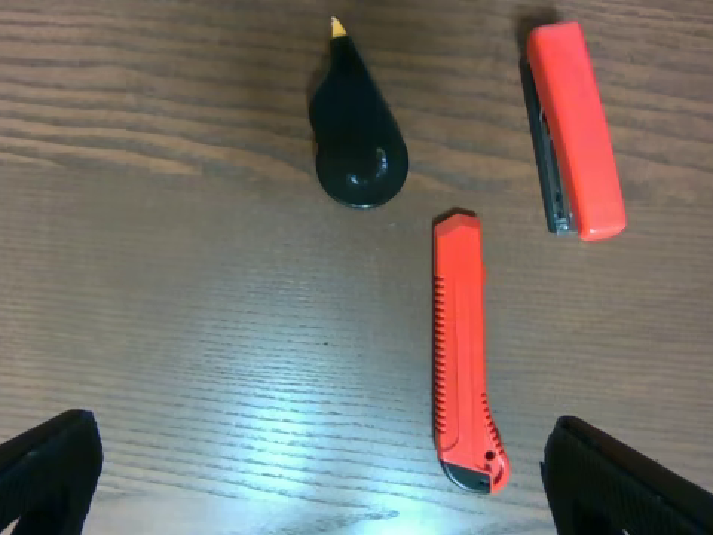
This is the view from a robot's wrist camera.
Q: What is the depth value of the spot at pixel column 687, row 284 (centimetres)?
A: 27.5
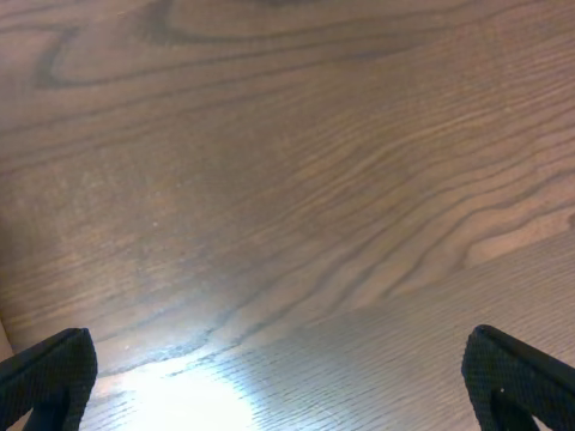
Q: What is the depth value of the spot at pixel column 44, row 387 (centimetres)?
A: 7.6
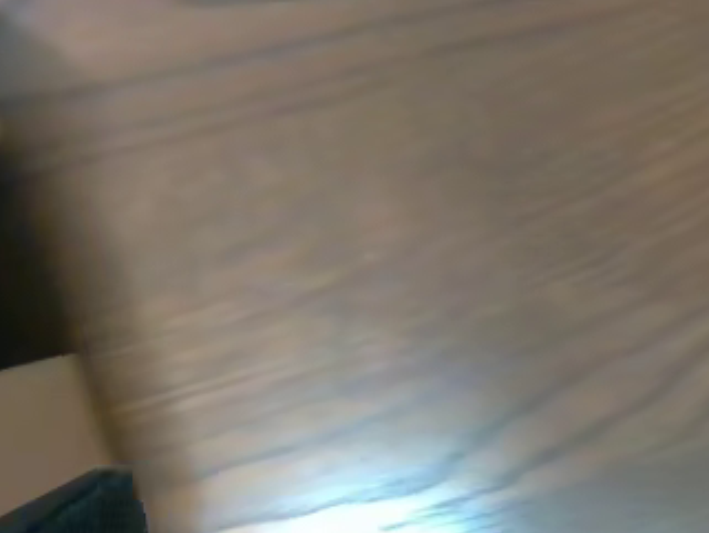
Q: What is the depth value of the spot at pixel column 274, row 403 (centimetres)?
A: 33.1
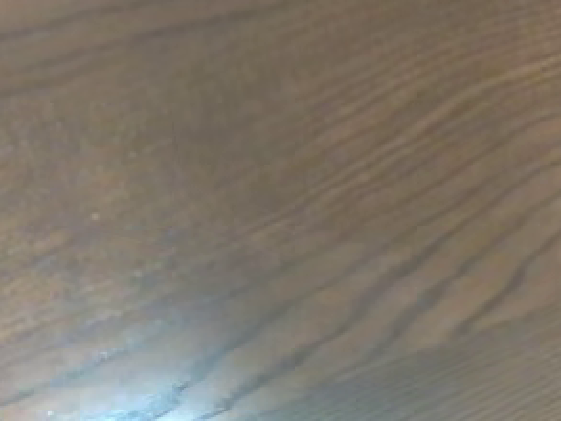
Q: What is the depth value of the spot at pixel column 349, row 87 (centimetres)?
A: 31.5
